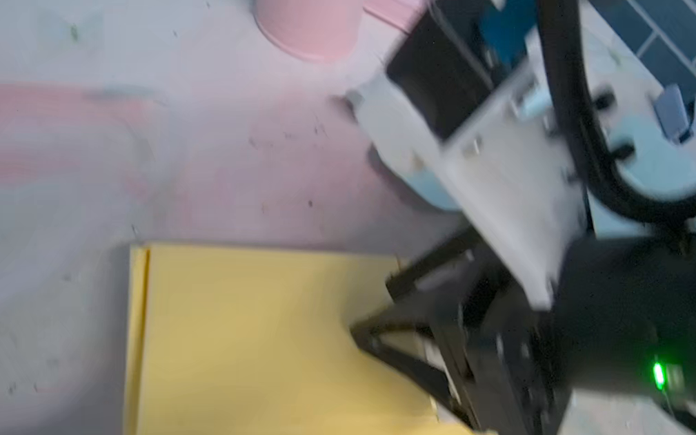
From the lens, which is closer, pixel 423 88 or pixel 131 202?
pixel 423 88

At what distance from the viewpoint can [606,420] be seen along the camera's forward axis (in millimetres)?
311

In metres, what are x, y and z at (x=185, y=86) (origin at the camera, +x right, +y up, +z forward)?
(-0.122, 0.087, 0.388)

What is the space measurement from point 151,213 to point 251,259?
3.77 inches

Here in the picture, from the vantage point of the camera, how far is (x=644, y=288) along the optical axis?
0.455ft

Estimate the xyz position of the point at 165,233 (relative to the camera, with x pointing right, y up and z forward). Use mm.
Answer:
(-117, -12, 312)

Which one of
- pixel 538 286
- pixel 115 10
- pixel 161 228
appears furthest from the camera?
pixel 115 10

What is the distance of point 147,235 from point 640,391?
0.282m

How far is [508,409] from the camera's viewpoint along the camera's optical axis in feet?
0.490

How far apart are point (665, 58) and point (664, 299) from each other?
25.77 inches

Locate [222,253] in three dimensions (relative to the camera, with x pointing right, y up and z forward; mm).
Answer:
(-68, -21, 258)

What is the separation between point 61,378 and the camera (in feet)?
0.809

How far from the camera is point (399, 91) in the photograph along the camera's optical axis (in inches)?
6.23

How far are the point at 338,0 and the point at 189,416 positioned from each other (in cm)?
32.2

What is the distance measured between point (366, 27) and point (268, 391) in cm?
36.8

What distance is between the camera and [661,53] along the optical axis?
65.9 cm

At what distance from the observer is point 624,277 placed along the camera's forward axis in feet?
0.473

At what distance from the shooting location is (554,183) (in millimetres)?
174

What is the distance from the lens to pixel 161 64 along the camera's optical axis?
39.4cm

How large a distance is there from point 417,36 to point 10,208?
269 millimetres

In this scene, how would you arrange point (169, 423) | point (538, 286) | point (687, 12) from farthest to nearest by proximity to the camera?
point (687, 12) → point (169, 423) → point (538, 286)

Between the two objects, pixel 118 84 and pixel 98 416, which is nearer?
pixel 98 416

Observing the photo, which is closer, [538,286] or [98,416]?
[538,286]
